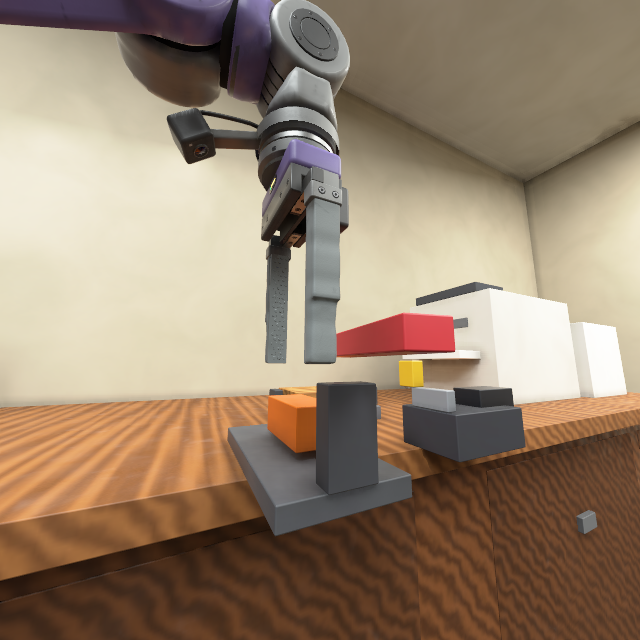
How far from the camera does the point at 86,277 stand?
102.3cm

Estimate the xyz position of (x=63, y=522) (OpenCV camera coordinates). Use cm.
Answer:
(-25.7, 20.3, 26.6)

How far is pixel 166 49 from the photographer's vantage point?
0.186m

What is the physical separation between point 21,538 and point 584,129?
133.14 inches

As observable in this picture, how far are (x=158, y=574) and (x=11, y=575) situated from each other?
15.0cm

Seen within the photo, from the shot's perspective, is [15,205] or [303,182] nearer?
[303,182]

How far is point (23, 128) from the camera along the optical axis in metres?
1.004

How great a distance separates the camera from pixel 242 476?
13.91 inches

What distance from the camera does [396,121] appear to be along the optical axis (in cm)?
195.0

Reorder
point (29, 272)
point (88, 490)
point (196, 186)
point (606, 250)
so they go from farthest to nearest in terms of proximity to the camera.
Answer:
point (606, 250) → point (196, 186) → point (29, 272) → point (88, 490)

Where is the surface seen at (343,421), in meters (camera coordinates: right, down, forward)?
(0.024, 0.103, 0.269)

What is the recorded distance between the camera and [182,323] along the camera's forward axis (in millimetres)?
1145

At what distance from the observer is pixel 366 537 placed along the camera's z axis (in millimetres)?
470

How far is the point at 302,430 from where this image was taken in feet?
1.136

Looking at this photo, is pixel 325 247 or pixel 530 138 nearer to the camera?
pixel 325 247

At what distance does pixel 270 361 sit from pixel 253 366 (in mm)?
1071

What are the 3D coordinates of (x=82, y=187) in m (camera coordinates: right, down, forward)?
(-0.945, -0.527, 1.058)

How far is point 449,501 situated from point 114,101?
6.122 ft

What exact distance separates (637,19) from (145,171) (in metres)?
2.613

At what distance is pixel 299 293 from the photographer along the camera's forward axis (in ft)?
4.621

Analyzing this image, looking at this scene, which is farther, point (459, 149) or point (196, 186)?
point (459, 149)

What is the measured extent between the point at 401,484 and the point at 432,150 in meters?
2.478

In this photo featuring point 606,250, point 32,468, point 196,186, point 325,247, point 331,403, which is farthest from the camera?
point 606,250
